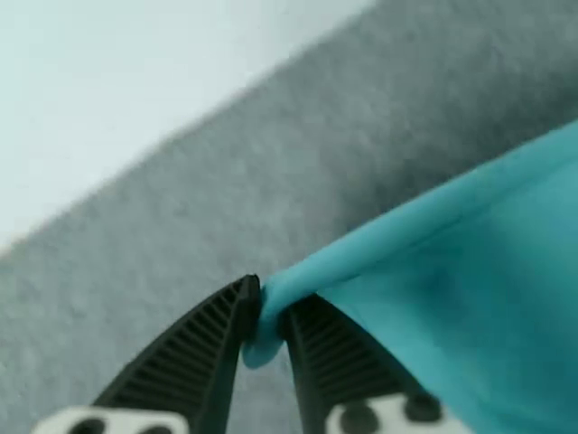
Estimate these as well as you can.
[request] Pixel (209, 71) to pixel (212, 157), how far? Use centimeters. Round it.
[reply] 7 cm
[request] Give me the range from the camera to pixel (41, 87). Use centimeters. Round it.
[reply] 29 cm
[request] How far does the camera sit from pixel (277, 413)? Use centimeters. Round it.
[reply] 24 cm
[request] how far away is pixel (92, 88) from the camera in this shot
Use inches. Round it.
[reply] 12 in
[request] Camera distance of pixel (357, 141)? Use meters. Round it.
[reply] 0.27 m
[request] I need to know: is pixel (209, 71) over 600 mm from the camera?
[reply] no
